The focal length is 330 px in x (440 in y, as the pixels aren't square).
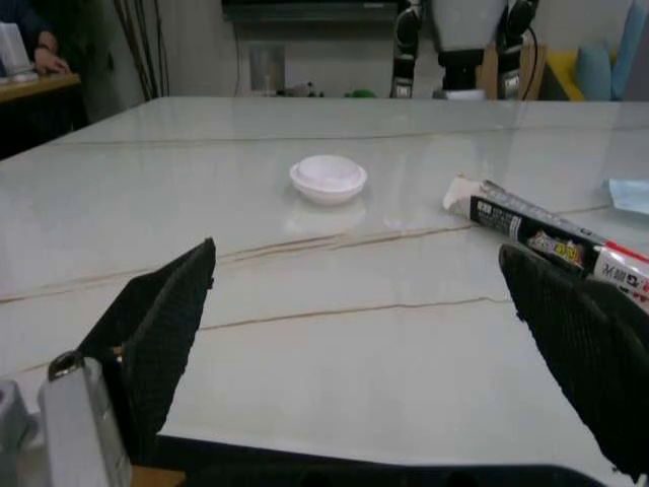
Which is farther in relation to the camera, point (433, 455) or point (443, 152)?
point (443, 152)

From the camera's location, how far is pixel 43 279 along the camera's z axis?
0.921 feet

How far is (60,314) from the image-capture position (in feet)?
0.815

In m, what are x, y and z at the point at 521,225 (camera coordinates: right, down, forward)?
(0.184, -0.015, 0.301)

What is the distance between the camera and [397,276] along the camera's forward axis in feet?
0.926

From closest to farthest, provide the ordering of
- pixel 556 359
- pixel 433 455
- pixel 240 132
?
pixel 556 359, pixel 433 455, pixel 240 132

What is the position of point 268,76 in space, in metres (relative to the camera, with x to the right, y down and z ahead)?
(-0.317, -0.741, 1.906)

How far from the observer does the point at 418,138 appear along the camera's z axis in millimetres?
582

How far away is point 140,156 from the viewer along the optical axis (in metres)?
0.524

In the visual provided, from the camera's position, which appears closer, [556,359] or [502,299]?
[556,359]

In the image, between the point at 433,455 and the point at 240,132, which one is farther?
the point at 240,132

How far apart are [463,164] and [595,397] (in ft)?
1.454

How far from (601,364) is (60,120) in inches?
94.74

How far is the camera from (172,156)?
523 millimetres

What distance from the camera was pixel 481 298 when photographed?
259 millimetres

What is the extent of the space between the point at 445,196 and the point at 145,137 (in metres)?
0.542

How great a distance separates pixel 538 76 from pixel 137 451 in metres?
2.515

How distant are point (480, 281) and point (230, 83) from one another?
2.527 m

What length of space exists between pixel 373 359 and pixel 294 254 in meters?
0.122

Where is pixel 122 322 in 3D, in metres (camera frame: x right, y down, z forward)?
(-0.049, 0.014, 0.079)

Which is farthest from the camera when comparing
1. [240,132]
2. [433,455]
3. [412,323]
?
[240,132]

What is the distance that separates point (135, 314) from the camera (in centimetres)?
8.1

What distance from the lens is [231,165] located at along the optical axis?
0.488m
